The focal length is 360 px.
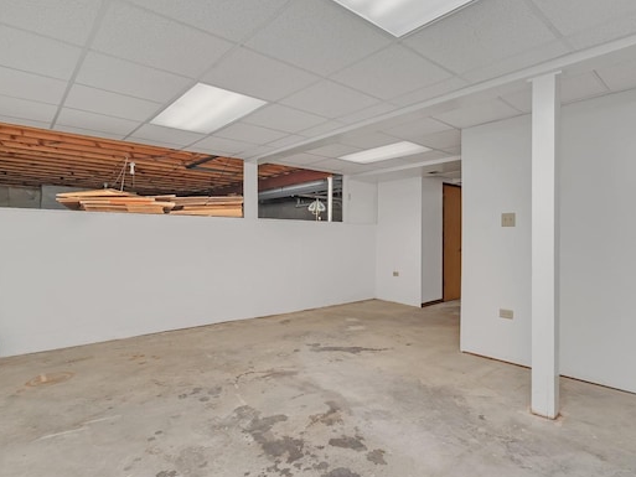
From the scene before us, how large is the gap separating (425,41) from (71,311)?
4635mm

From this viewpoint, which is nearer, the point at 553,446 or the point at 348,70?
the point at 553,446

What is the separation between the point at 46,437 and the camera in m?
2.38

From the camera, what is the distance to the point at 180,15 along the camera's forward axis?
6.69 feet

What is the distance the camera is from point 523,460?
1955mm

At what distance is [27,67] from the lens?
2712 millimetres

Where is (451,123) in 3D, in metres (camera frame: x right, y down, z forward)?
(1.42, -1.22, 3.67)

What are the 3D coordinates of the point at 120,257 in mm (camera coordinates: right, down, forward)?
(-2471, 238, 4696)

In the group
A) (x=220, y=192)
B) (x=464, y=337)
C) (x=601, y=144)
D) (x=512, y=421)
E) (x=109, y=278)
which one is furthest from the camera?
(x=220, y=192)

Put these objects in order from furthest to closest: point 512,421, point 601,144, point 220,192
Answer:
point 220,192
point 601,144
point 512,421

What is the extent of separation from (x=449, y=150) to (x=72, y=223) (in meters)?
4.81

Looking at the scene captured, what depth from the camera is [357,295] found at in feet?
23.2

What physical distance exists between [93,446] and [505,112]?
416cm

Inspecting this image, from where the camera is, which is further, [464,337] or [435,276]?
[435,276]

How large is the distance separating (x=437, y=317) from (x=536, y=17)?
4.54 meters

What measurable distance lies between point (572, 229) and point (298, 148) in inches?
128

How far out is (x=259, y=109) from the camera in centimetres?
347

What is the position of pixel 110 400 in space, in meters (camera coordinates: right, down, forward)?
(-1.60, 1.27, 2.88)

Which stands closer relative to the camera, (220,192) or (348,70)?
(348,70)

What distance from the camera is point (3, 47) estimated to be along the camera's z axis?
2.45 m

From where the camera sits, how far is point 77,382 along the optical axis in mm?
3276

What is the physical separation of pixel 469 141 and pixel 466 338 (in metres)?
2.19

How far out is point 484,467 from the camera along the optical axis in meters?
1.91
